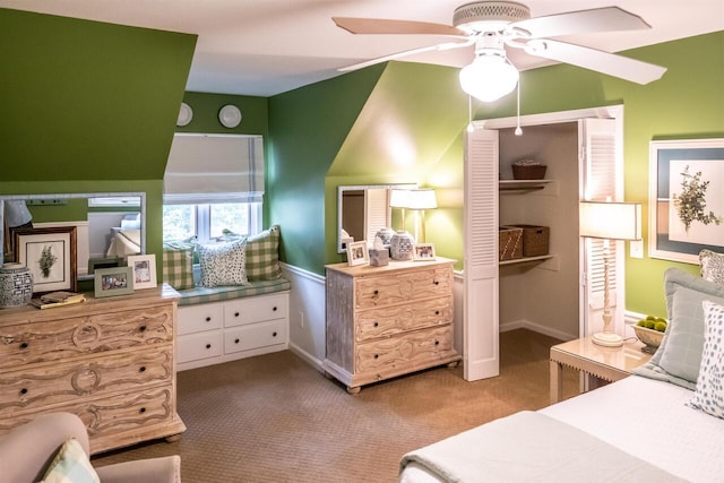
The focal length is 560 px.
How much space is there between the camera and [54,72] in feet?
9.44

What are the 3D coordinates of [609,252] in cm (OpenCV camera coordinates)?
(151, 7, 341)

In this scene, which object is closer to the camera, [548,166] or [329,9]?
[329,9]

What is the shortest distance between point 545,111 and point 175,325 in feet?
9.33

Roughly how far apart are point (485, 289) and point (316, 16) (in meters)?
2.52

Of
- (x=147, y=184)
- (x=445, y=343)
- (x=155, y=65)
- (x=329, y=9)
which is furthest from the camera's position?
(x=445, y=343)

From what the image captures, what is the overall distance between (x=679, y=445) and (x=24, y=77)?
3.38 meters

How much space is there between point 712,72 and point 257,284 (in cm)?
366

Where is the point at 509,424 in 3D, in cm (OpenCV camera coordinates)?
(58, 72, 219)

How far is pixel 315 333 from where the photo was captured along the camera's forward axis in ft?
15.5

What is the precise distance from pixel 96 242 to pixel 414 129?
2.41 meters

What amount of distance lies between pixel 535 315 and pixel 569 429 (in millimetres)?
3620

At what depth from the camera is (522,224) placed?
5.57 metres

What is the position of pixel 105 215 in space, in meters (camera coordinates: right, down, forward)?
(-1.64, -0.17, 3.59)

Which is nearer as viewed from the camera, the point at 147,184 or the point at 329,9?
the point at 329,9

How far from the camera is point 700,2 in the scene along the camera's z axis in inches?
98.0

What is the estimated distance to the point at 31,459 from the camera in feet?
5.37

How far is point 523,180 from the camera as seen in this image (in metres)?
5.12

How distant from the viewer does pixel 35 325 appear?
2.96 m

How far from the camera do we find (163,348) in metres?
3.33

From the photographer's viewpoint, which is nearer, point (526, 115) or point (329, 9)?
point (329, 9)

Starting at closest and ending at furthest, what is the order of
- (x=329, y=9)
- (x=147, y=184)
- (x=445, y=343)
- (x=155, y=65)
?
(x=329, y=9), (x=155, y=65), (x=147, y=184), (x=445, y=343)

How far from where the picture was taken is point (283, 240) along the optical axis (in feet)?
17.1
